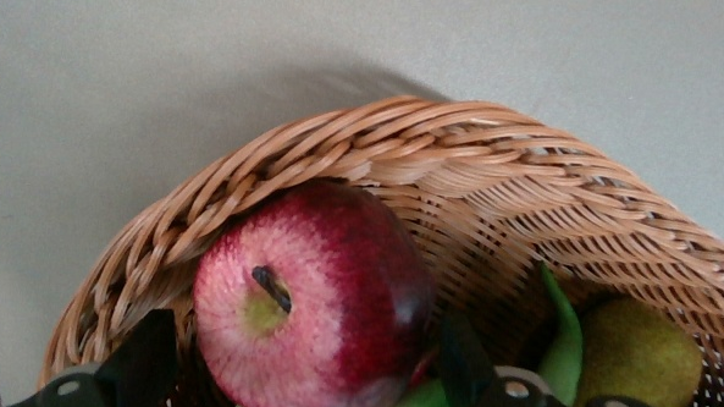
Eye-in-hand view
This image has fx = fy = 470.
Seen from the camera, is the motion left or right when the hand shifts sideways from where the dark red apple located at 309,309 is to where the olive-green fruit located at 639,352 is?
right
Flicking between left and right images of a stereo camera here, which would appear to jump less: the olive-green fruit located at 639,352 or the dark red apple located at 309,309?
the olive-green fruit
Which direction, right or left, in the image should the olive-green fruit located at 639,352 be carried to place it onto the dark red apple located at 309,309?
left
